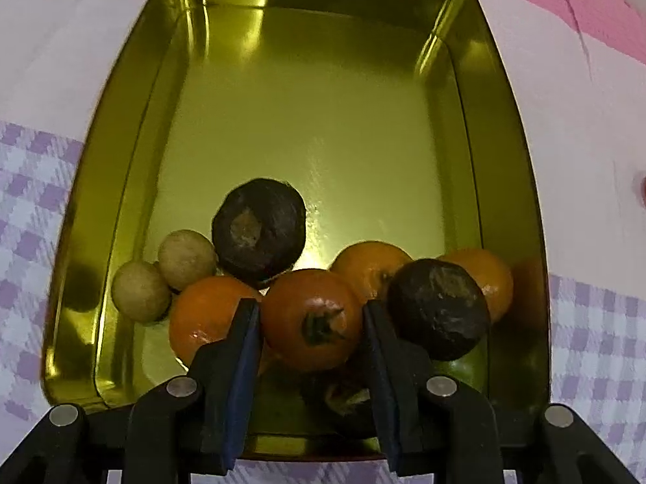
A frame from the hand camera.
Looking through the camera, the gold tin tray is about 21.6 cm away.
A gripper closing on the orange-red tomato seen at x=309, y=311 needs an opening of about 2.8 cm.
